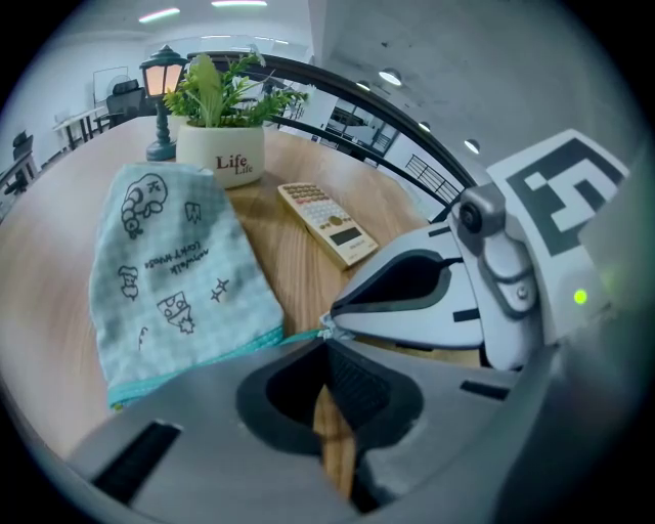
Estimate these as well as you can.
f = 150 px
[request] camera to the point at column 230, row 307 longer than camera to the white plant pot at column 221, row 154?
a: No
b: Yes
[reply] a
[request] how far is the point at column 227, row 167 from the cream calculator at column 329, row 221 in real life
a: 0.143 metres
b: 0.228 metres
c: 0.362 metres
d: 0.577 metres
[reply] a
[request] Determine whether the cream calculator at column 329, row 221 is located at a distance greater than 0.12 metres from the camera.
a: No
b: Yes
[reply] b
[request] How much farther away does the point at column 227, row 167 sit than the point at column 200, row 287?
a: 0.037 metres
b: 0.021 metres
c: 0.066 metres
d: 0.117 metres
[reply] c
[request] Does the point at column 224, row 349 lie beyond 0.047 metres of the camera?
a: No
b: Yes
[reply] b
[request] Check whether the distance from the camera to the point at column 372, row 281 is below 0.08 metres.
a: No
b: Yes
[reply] a
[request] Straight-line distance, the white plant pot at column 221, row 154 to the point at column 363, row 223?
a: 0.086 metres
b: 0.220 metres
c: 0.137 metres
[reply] b
